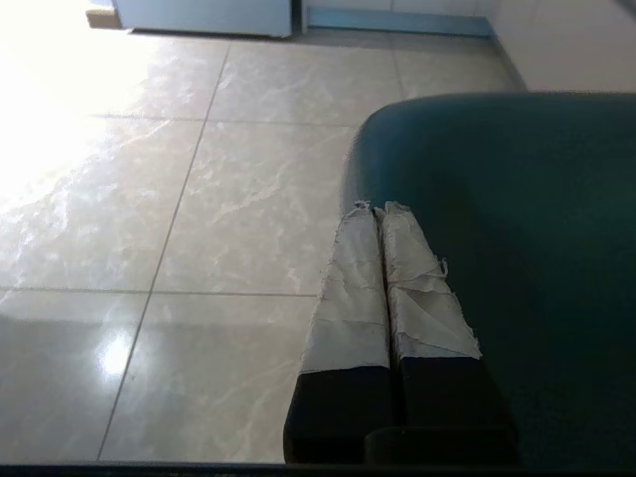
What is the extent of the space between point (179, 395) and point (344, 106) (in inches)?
39.20

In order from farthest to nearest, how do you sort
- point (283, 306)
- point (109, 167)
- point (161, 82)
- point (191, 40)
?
point (191, 40), point (161, 82), point (109, 167), point (283, 306)

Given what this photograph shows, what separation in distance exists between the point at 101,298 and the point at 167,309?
5.40 inches

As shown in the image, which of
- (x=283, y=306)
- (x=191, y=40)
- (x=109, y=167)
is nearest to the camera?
(x=283, y=306)

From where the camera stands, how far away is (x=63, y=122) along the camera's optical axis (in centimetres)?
125.3

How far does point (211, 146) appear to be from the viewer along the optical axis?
1226 mm

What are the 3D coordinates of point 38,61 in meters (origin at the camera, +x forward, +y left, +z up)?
(1.454, 0.916, 0.581)

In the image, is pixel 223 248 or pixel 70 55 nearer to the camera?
pixel 223 248

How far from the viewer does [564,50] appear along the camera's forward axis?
110.3cm

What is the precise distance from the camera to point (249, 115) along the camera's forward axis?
52.43 inches

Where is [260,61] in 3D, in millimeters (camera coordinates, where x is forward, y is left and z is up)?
(1549, 204, 628)

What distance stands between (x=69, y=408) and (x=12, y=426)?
0.082 meters

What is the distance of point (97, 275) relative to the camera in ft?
3.010

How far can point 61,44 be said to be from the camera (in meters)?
1.536

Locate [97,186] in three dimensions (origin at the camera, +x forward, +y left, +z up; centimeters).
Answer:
(109.3, 54.5, 12.9)

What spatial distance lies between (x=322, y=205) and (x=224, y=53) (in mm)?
836

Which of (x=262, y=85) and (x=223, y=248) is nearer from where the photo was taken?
(x=223, y=248)

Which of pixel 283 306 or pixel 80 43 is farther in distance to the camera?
pixel 80 43

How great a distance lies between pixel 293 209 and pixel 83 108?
738mm

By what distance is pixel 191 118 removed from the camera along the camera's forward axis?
130.4 centimetres

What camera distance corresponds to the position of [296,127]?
130.7cm

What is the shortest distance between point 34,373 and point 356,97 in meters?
1.154

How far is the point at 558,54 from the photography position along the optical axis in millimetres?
1123
